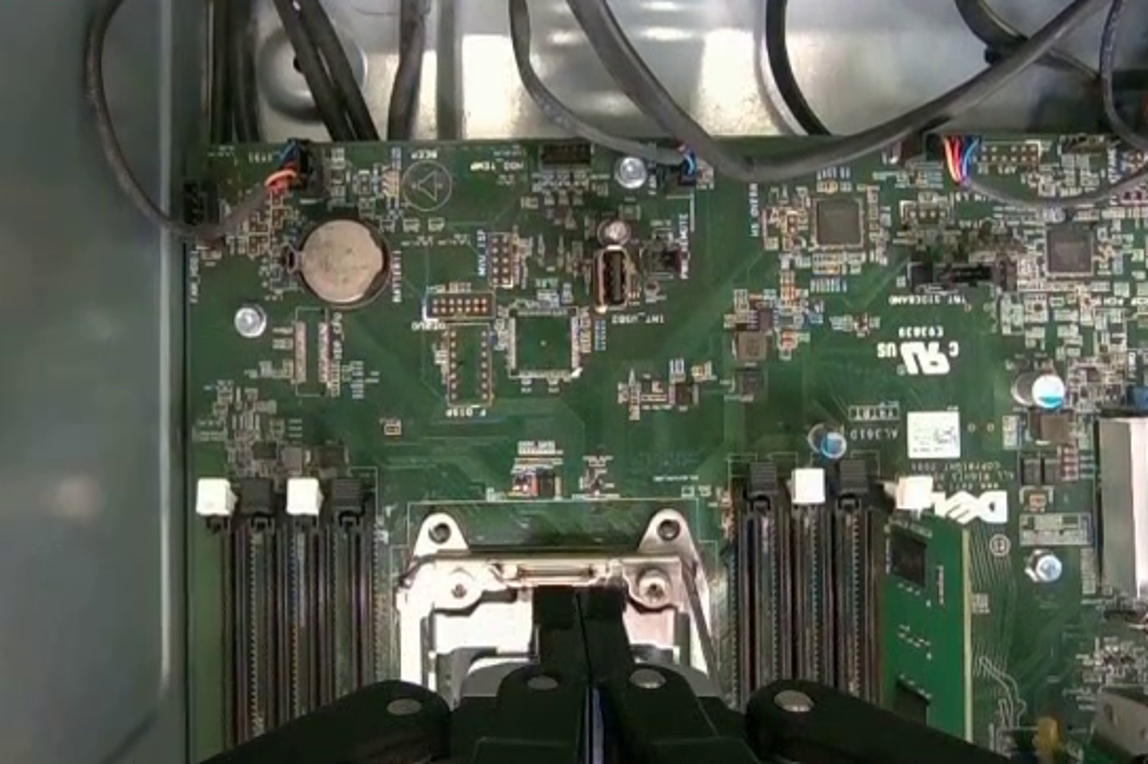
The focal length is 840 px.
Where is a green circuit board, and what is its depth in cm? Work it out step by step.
Position in the image: (583, 351)
Endpoints: (188, 445), (1095, 461)
Apparent size = sqrt((1095 - 188)^2 + (461 - 445)^2) = 907 px
Real size: about 22.5 cm
Distance = focal length * real size / apparent size = 840 * 22.5 / 907 = 20.8 cm
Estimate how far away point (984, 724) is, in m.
0.20
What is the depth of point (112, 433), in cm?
17.6
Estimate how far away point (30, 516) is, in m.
0.15
